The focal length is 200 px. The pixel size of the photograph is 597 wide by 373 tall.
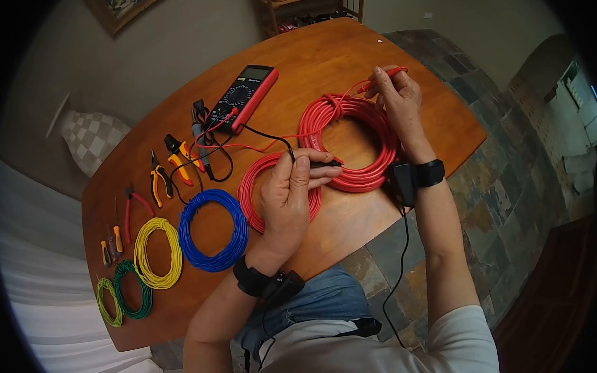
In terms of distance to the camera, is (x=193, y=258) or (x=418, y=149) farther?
(x=193, y=258)

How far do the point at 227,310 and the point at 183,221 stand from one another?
0.186m

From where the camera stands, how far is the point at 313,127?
0.325m

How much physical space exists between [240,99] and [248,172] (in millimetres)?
167

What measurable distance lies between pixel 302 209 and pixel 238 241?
0.147 meters

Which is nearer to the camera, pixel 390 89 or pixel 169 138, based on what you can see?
pixel 390 89

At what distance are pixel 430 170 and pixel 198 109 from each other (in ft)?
1.575

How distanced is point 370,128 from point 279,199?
9.79 inches

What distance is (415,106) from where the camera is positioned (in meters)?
0.236

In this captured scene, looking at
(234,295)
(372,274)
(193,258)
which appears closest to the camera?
(234,295)

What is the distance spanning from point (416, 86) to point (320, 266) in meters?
0.305

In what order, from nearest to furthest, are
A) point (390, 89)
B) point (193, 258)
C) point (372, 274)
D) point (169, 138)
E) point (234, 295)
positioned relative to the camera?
point (234, 295)
point (390, 89)
point (193, 258)
point (169, 138)
point (372, 274)

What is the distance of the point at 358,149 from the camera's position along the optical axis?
0.341m

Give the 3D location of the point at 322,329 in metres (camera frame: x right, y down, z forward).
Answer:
(0.049, 0.288, 0.333)

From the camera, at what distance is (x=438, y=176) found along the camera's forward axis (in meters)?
0.248

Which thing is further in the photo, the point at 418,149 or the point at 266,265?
the point at 418,149

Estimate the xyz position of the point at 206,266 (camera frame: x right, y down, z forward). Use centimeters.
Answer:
(-14.9, 12.7, 28.5)

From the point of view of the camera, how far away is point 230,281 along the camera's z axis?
0.232 metres

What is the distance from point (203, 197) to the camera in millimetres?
325

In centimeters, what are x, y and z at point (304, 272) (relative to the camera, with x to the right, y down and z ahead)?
(0.8, 12.9, 28.5)

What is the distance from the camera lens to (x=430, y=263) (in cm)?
27.1

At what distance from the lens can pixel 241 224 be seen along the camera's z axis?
1.011ft

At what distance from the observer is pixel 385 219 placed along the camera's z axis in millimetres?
299
